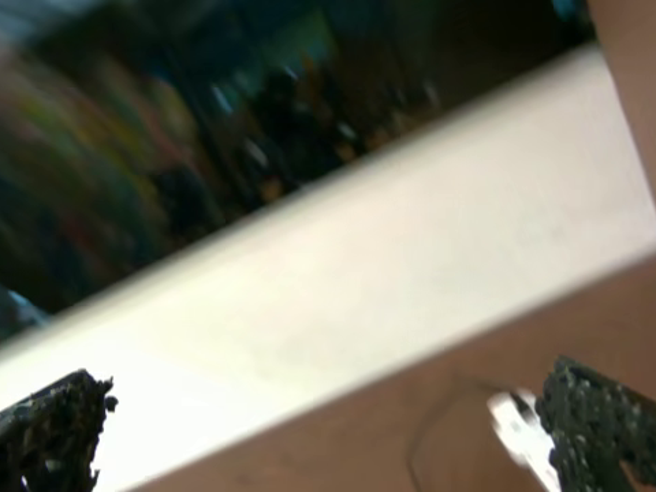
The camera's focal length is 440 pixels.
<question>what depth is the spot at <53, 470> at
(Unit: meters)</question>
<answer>roughly 0.080 meters</answer>
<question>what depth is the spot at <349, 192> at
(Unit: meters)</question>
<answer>roughly 0.761 meters</answer>
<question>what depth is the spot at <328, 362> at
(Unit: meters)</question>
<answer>roughly 0.838 meters</answer>
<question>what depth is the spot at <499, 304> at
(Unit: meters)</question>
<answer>roughly 0.848 meters</answer>
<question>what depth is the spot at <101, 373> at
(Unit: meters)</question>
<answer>roughly 0.802 meters</answer>
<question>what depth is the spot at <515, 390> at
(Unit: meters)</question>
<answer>roughly 0.696 meters</answer>
